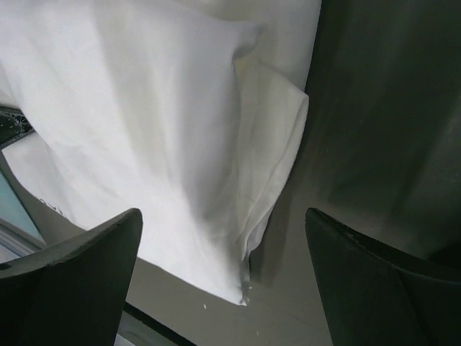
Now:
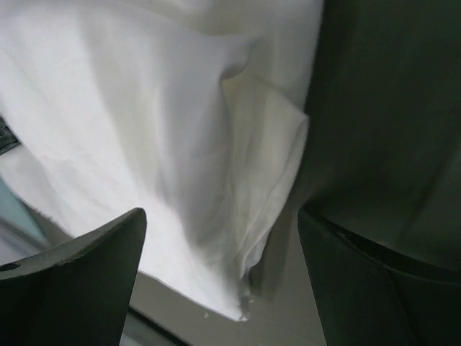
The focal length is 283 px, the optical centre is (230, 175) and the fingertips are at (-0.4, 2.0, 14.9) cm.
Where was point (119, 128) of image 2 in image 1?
[130, 112]
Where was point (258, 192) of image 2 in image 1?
[260, 173]
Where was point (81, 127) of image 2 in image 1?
[92, 112]
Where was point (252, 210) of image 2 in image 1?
[254, 192]
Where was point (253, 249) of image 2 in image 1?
[255, 230]
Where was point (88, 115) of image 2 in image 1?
[100, 101]
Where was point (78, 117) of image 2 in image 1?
[89, 103]
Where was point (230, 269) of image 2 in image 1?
[233, 249]
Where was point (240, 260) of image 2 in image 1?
[241, 242]
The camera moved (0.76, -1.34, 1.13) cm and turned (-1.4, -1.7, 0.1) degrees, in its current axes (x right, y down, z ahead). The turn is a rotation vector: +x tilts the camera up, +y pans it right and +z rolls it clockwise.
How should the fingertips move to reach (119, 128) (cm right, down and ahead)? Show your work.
In image 1: (130, 112)
Lens distortion: small
Without the rotation = (130, 112) rotated by (1.4, 1.7, -0.1) degrees = (139, 106)
Shift in y = 106 - 128 = -22 px
Pixels from centre = 106 - 175 = -69 px
Depth = (focal length * move down - pixels from centre * move ahead) / shift = (283 * (-1.34) - (-69) * 1.13) / (-22) = (-379.22 - (-77.97)) / (-22) = -301.25 / (-22) = 13.7 cm
Right of the camera = (x - centre x) * depth / focal length = (119 - 230) * 13.7 / 283 = -5.4 cm
Down from the camera = (y - centre y) * depth / focal length = (128 - 175) * 13.7 / 283 = -2.3 cm
From the fingertips = (right, down, depth) - fingertips = (-5.4, -2.3, 13.7) - (-0.4, 2.0, 14.9) = (-5.0, -4.3, -1.2) cm
If I closed now, would that point be between the fingertips? no
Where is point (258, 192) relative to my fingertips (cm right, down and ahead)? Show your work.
In image 1: (260, 173)
Lens distortion: small
Without the rotation = (260, 173) rotated by (1.4, 1.7, -0.1) degrees = (269, 166)
Shift in y = 166 - 192 = -26 px
Pixels from centre = 166 - 175 = -9 px
Depth = (focal length * move down - pixels from centre * move ahead) / shift = (283 * (-1.34) - (-9) * 1.13) / (-26) = (-379.22 - (-10.17)) / (-26) = -369.05 / (-26) = 14.2 cm
Right of the camera = (x - centre x) * depth / focal length = (258 - 230) * 14.2 / 283 = 1.4 cm
Down from the camera = (y - centre y) * depth / focal length = (192 - 175) * 14.2 / 283 = 0.9 cm
From the fingertips = (right, down, depth) - fingertips = (1.4, 0.9, 14.2) - (-0.4, 2.0, 14.9) = (1.8, -1.1, -0.7) cm
If I closed now, would that point be between the fingertips? maybe
